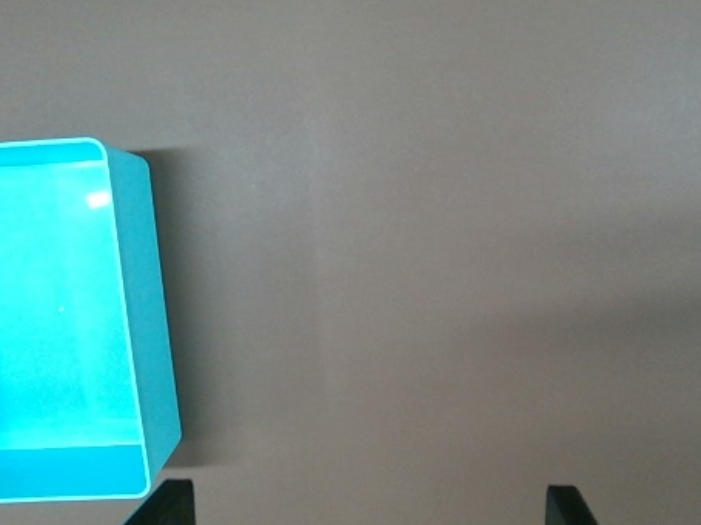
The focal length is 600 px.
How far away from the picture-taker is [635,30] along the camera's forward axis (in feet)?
1.801

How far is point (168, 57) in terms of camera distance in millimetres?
603

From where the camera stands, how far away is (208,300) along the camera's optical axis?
2.060 ft

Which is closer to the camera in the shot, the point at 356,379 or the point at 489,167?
the point at 489,167

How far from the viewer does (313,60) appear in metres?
0.587

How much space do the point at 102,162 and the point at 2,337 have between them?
21.8 cm

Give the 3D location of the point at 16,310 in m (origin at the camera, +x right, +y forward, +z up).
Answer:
(-0.346, 0.652, -0.051)

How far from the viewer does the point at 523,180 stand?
577mm

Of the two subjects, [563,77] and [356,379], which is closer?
[563,77]

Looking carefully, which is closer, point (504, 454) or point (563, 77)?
point (563, 77)

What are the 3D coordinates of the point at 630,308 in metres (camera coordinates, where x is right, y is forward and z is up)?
(0.284, 0.578, -0.047)

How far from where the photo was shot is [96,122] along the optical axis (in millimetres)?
619

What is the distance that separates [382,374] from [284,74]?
31.3 centimetres

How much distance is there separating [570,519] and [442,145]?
19.34 inches

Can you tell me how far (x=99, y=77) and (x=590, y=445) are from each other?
0.620 meters

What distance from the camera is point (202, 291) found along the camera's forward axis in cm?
62.7

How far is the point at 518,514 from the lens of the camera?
2.022 ft

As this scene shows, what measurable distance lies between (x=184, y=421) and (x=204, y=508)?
102mm

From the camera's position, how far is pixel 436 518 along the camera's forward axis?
2.058 feet

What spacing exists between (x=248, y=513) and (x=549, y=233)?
43.8 cm

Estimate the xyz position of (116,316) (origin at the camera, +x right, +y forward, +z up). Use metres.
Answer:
(-0.241, 0.641, -0.057)
